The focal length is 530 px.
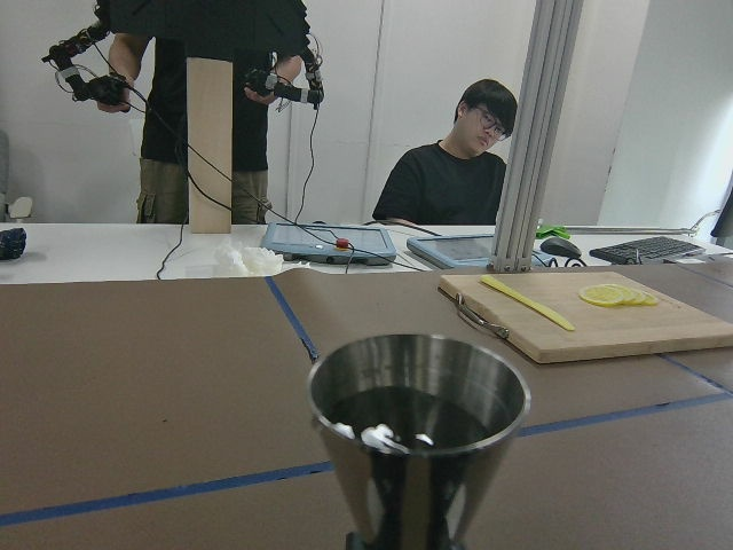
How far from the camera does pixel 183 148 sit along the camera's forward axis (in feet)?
4.236

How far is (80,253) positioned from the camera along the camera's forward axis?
3.476 ft

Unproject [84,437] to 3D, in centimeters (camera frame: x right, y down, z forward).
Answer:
(-20.6, 11.6, 38.6)

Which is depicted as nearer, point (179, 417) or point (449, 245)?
point (179, 417)

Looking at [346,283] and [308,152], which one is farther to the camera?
[308,152]

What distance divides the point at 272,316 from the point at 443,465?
47.5 centimetres

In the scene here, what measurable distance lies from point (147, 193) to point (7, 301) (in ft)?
3.403

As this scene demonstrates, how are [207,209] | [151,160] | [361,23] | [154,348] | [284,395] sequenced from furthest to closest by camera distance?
[361,23] > [151,160] > [207,209] > [154,348] > [284,395]

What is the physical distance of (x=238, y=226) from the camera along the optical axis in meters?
1.373

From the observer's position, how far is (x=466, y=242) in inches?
52.93

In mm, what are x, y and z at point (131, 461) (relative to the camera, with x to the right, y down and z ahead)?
(-163, 127, 368)

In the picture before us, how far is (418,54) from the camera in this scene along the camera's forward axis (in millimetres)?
2684

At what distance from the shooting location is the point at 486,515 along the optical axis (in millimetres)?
353

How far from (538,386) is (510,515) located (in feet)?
0.630

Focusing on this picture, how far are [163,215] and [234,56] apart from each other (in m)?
0.562

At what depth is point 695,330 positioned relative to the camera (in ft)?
2.167

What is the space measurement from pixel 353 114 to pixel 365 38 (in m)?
0.354

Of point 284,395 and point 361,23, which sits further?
point 361,23

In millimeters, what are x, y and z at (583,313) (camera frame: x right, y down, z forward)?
(277, 45, 681)

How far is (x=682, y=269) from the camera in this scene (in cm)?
101.1

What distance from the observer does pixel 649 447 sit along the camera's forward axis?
1.457ft

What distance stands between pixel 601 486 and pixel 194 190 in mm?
1095

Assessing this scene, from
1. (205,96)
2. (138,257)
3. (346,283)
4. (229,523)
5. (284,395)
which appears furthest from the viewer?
(205,96)
